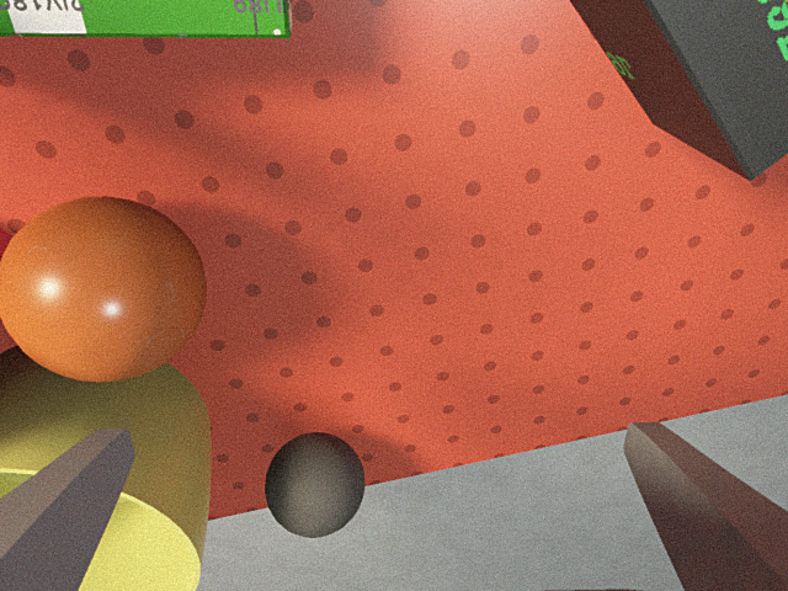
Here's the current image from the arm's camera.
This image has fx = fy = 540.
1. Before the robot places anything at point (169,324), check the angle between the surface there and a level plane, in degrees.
50
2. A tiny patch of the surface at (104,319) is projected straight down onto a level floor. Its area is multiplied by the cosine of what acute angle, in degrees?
23
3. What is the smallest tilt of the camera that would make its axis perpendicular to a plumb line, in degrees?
55
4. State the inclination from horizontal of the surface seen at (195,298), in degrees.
74
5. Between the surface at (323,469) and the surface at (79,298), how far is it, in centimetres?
9.2
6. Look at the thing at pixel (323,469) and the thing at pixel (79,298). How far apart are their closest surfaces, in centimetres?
5.7
